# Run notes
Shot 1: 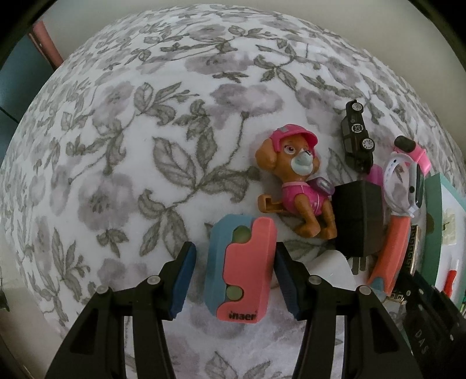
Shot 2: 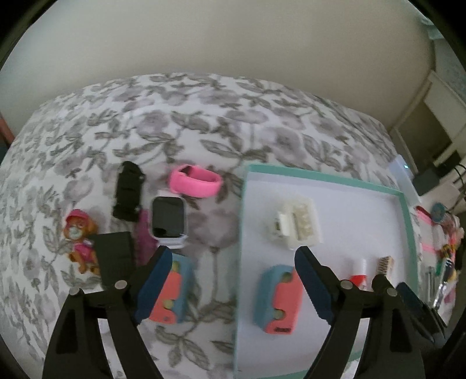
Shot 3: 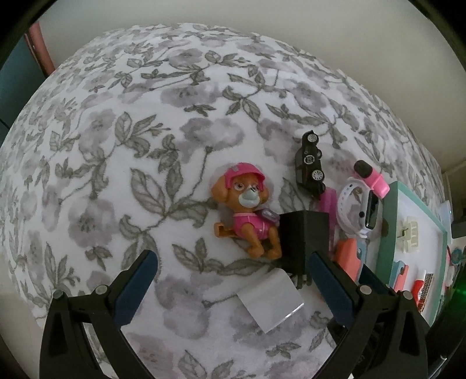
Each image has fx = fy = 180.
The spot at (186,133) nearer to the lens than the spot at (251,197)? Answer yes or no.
No.
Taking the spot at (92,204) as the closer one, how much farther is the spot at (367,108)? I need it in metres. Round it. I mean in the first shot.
0.02
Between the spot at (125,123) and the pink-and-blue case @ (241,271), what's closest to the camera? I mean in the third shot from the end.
pink-and-blue case @ (241,271)
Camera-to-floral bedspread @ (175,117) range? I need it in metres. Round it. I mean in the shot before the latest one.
0.26
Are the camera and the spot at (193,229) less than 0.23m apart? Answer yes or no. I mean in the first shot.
Yes.
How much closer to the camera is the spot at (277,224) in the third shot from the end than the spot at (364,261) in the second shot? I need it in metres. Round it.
0.04
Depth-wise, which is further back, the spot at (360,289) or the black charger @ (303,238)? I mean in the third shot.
black charger @ (303,238)
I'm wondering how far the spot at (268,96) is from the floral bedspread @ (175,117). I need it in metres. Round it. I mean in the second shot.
0.19
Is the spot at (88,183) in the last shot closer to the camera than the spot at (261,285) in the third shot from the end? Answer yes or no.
No.
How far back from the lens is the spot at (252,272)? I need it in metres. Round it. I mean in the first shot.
0.10
